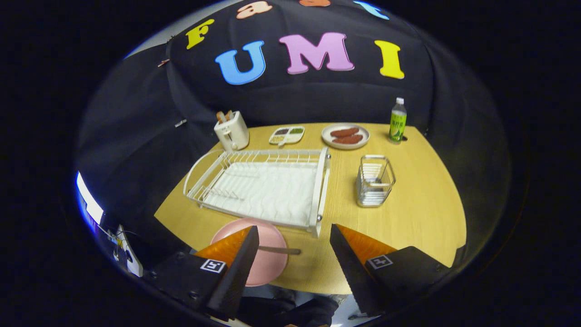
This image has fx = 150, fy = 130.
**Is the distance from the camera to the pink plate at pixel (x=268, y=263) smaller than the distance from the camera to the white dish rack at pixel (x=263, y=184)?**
Yes

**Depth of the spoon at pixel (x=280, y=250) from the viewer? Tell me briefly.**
The camera is 27.1 centimetres from the spoon at pixel (x=280, y=250).

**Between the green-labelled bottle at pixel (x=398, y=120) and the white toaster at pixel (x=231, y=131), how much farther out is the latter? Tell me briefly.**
It's 18.0 centimetres farther away.

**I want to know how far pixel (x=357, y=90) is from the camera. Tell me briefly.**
62.5 centimetres from the camera.

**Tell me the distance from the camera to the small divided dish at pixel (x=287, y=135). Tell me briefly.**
That's 68.1 centimetres.

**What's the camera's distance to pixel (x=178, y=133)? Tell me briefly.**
The camera is 82.1 centimetres from pixel (x=178, y=133).

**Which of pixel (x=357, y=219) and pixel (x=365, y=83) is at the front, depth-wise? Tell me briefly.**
Should be pixel (x=357, y=219).

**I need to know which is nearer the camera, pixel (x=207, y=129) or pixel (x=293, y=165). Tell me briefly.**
The closer one is pixel (x=293, y=165).

